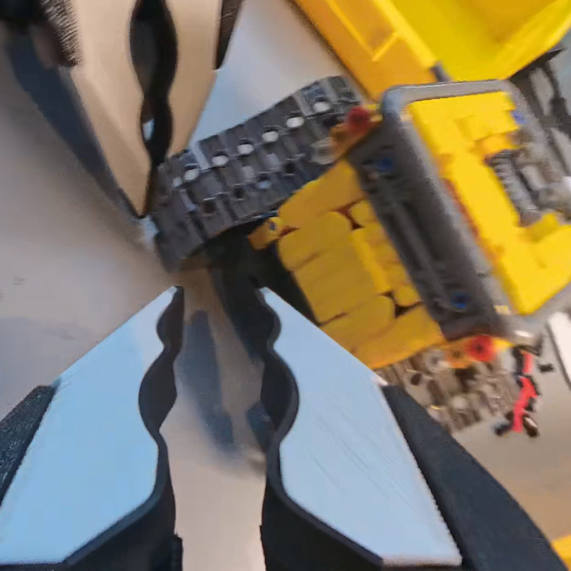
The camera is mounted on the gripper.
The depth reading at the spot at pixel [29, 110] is 205 millimetres.
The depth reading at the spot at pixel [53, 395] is 84 millimetres.
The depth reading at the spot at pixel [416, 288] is 149 millimetres.
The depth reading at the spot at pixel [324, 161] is 195 millimetres.
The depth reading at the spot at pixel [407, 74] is 338 millimetres.
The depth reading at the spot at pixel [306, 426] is 83 millimetres.
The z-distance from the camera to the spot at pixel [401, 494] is 72 millimetres.
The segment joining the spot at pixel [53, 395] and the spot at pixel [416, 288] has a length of 110 millimetres.
